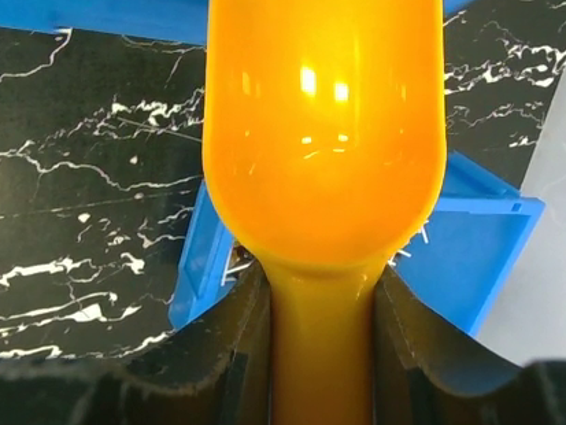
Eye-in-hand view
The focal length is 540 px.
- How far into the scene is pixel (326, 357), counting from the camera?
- Roughly 0.113 m.
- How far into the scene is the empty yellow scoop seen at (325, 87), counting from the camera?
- Roughly 0.107 m.
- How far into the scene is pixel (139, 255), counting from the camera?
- Roughly 0.387 m.
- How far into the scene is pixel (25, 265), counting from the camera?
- Roughly 0.351 m.
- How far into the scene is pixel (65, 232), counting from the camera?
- Roughly 0.351 m.
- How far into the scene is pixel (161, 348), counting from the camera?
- Roughly 0.084 m.
